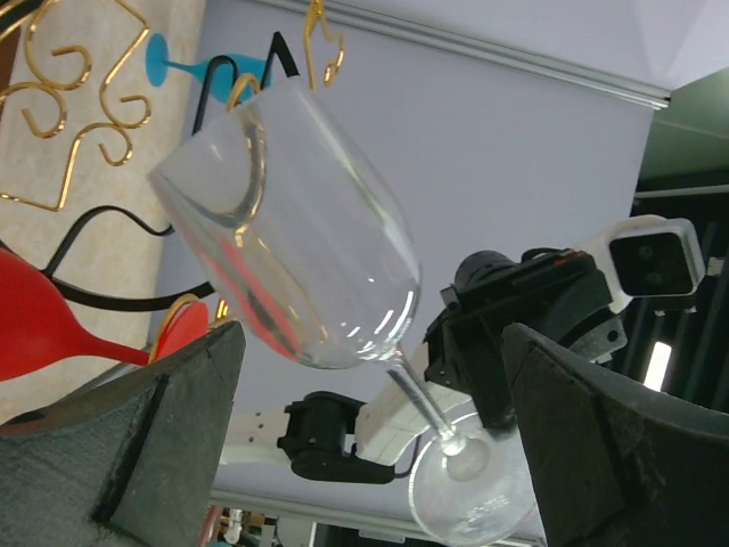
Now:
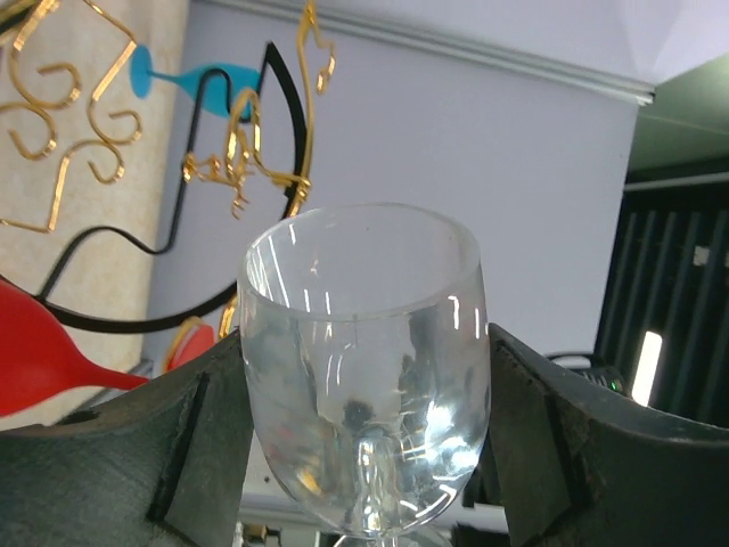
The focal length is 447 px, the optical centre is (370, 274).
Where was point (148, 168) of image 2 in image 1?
[160, 154]
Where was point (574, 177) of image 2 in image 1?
[584, 180]
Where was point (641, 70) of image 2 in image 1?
[657, 74]
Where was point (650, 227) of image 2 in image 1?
hidden
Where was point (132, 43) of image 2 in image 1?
[147, 31]
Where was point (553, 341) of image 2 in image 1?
hidden
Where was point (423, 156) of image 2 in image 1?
[432, 153]
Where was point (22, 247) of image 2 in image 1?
[33, 226]
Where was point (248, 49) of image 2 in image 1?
[261, 41]
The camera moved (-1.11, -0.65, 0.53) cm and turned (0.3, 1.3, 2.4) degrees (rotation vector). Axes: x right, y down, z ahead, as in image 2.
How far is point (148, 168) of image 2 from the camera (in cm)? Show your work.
Match in image 1: (160, 154)
Lens distortion: small
Corrected for the turn = (160, 154) rotated by (-0.3, -1.3, -2.4) degrees = (143, 164)
Shift in x = 143 − 148 = -5 px, too small to triangulate
Depth by eye ≈ 74.1 cm
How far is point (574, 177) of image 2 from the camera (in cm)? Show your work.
Match in image 1: (584, 180)
Lens distortion: small
Corrected for the turn = (584, 180) rotated by (-0.3, -1.3, -2.4) degrees = (567, 175)
Shift in x = 567 − 574 = -7 px, too small to triangulate
Depth by eye ≈ 94.7 cm
